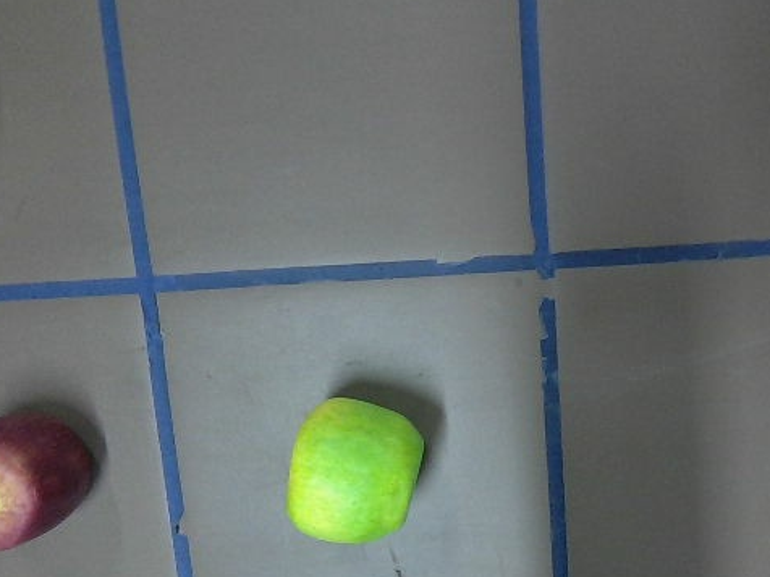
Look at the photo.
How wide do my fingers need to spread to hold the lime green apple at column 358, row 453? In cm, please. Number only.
6.5
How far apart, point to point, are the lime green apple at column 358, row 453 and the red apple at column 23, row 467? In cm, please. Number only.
19.0
